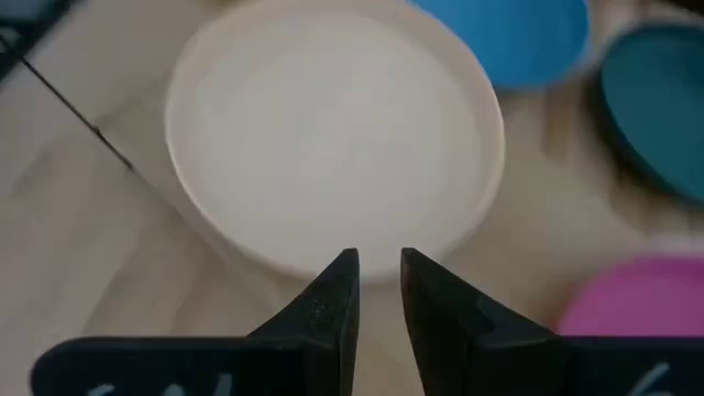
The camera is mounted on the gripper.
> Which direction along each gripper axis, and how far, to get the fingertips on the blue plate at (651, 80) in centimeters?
27.0 to the right, 4.4 up, 25.4 forward
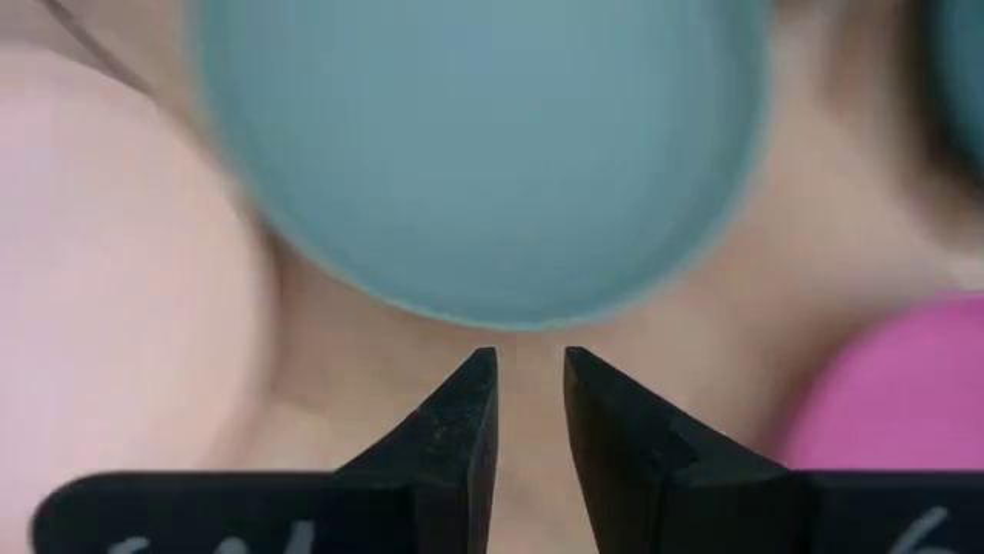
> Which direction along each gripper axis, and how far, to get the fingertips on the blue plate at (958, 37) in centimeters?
23.5 to the right, 8.3 up, 19.4 forward
